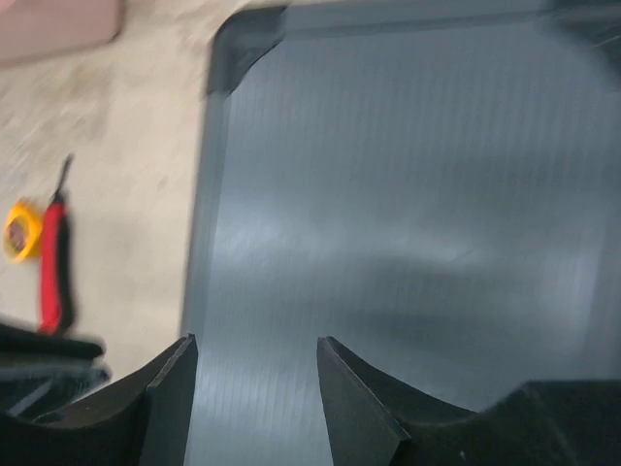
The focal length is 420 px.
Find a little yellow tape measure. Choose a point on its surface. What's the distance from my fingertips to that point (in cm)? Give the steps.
Where the fingertips would meet: at (256, 342), depth ≈ 14.6 cm
Little yellow tape measure: at (23, 225), depth ≈ 46.9 cm
Ahead = object depth - fingertip depth = 46.9 - 14.6 = 32.3 cm
Right of the fingertips ≈ -26.6 cm
Down from the fingertips ≈ -5.0 cm
Distance = √(ahead² + right² + down²) = √(32.3² + (-26.6)² + (-5.0)²) = 42.1 cm
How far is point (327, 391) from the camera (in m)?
0.121
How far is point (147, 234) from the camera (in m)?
0.402
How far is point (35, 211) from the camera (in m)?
0.483
